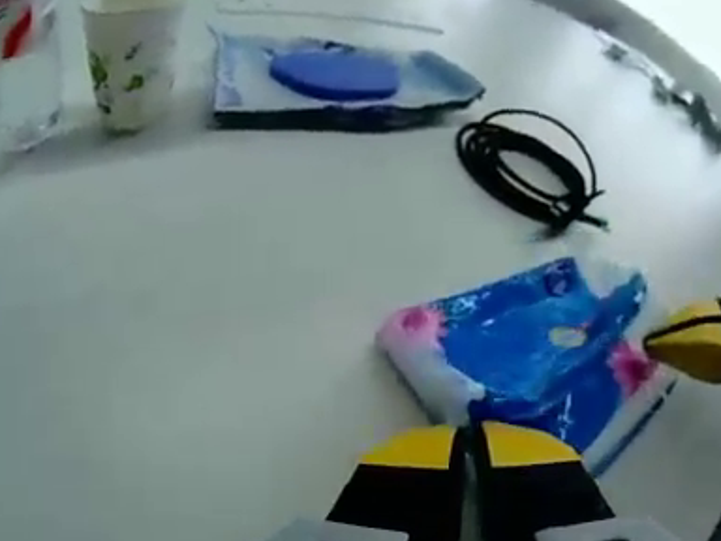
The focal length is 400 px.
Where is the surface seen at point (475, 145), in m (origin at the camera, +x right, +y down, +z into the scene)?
(0.082, -0.092, 0.273)

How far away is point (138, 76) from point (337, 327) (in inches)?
6.97

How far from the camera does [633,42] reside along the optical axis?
173.8 cm

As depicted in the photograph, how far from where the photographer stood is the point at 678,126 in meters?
0.61

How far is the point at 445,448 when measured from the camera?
0.09 m

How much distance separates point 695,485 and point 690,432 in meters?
0.04

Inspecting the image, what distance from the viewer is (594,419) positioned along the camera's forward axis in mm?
147

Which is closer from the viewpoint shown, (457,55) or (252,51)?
(252,51)

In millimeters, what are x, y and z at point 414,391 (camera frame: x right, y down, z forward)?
(20, 49, 156)

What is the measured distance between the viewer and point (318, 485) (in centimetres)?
12.6

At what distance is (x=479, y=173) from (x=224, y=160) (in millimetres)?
167

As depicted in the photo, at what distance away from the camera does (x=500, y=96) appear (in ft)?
1.20

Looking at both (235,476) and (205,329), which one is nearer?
(235,476)

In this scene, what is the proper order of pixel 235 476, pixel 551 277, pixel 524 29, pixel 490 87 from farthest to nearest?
pixel 524 29 > pixel 490 87 > pixel 551 277 > pixel 235 476

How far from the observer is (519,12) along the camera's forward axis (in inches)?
29.11

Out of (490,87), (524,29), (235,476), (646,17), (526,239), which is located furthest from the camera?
(646,17)

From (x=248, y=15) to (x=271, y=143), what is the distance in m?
0.23

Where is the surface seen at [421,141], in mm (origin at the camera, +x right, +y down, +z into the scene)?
(41, -91, 270)

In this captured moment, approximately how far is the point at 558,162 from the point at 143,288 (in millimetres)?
310

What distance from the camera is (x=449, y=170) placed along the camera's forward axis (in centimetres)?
25.8

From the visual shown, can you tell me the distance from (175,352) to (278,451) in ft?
0.18

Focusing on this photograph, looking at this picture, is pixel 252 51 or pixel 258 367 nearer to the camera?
pixel 258 367

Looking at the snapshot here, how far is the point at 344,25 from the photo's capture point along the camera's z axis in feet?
1.25
